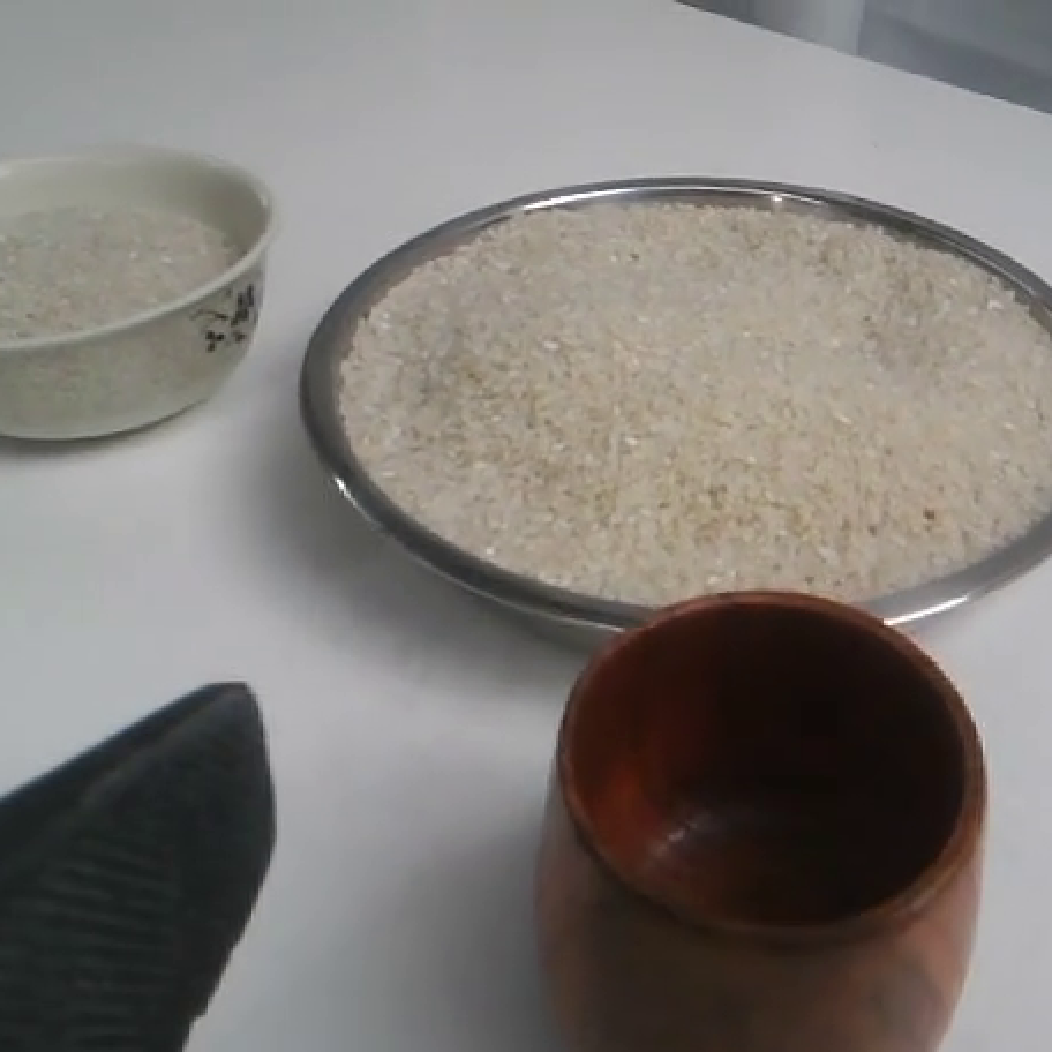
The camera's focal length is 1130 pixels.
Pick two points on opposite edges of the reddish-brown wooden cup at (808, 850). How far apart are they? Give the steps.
True span ≈ 6.7 cm
Opposite edges: (540, 850), (981, 850)
Span in the image = 981 − 540 = 441 px
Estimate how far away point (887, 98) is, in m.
0.599
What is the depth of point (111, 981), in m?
0.080
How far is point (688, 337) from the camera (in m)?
0.331
